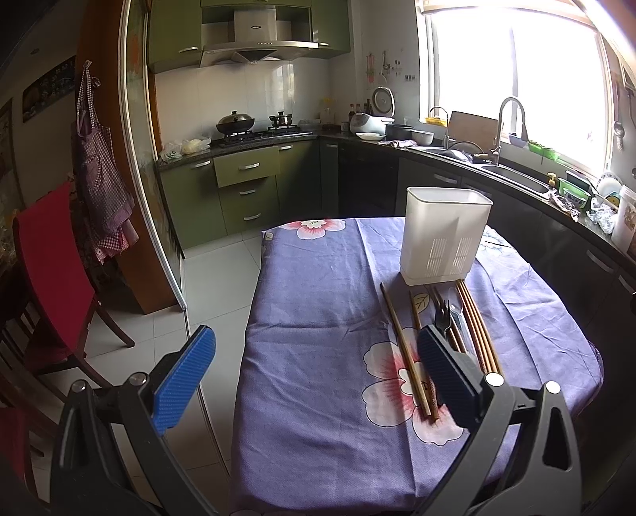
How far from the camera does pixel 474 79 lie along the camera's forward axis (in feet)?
3.42

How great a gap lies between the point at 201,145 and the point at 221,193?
1.486ft

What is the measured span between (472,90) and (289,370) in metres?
1.91

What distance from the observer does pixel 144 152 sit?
110.8cm

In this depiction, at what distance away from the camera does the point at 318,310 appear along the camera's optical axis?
1.195ft

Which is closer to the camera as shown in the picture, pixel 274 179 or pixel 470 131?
pixel 470 131

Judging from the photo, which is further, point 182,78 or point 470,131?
point 182,78

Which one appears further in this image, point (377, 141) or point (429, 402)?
point (377, 141)

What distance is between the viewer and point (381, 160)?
4.297 feet

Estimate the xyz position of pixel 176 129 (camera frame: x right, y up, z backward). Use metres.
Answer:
(-1.215, 1.136, -1.652)

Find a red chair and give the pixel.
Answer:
[48, 258]

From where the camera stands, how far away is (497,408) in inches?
1.91

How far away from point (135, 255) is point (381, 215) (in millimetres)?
1490

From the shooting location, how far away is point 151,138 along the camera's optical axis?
1.34 metres

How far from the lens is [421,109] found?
1446 mm

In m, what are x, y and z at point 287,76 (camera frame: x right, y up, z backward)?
(-0.271, 1.779, -1.868)

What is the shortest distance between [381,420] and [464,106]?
1892mm

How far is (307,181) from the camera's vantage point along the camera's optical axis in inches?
77.54
